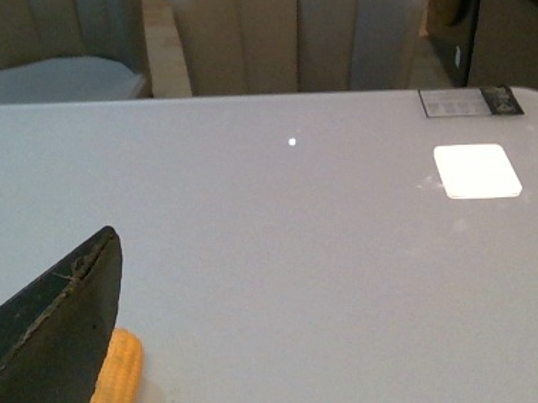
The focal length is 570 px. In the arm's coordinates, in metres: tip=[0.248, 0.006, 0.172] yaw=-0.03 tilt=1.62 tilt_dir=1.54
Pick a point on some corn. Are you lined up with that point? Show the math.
Corn: at (108, 402)
Going straight down, the gripper lands: below the picture
Gap right in the picture: about -0.159 m
Gap up in the picture: about 0.181 m
Picture right, in the arm's axes = (cos(yaw), sin(yaw)) = (cos(-0.03), sin(-0.03)) = (1.000, -0.030)
Picture up, in the arm's axes = (-sin(yaw), cos(yaw)) = (0.030, 1.000)
Move = gap right * picture right + gap up * picture up = -0.159 * (1.000, -0.030) + 0.181 * (0.030, 1.000) = (-0.154, 0.186) m
Goal = tip + move = (0.248, 0.006) + (-0.154, 0.186) = (0.094, 0.192) m
Distance to move = sqrt((-0.154)^2 + 0.186^2) = 0.241 m
Lined up (within 0.02 m)? 0.241 >= 0.02, so no
